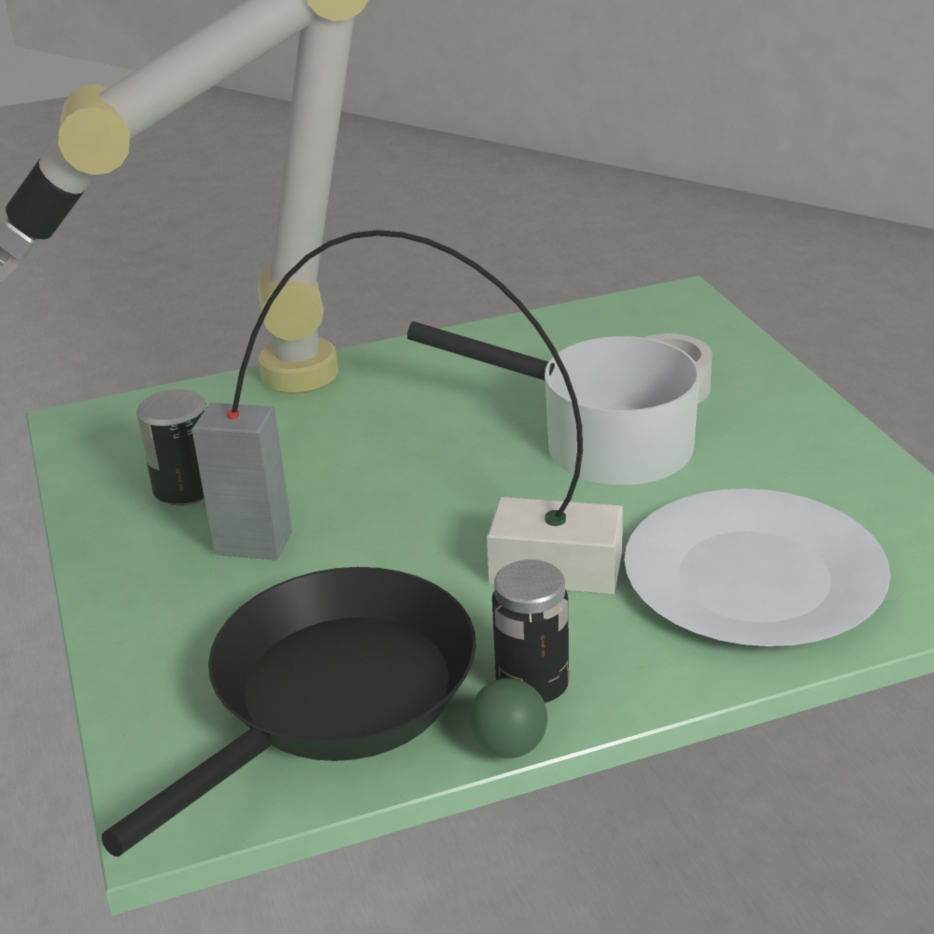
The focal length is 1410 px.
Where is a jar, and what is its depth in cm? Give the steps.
Position in the image: (531, 626)
Opposite edges: (530, 559), (530, 685)
Apparent size = 685 - 559 = 126 px
Real size ~ 10.9 cm
Depth = focal length * real size / apparent size = 1410 * 10.9 / 126 = 122.0 cm
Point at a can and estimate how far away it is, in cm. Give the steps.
Position in the image: (172, 445)
Opposite edges: (171, 389), (171, 504)
Apparent size = 504 - 389 = 115 px
Real size ~ 12.5 cm
Depth = focal length * real size / apparent size = 1410 * 12.5 / 115 = 153.3 cm
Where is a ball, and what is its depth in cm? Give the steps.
Position in the image: (508, 718)
Opposite edges: (508, 678), (508, 757)
Apparent size = 757 - 678 = 79 px
Real size ~ 6.5 cm
Depth = focal length * real size / apparent size = 1410 * 6.5 / 79 = 116.0 cm
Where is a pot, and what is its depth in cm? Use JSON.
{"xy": [605, 385], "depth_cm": 165.5}
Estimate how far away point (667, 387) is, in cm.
162.8
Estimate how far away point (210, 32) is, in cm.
149.9
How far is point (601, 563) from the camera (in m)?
1.358
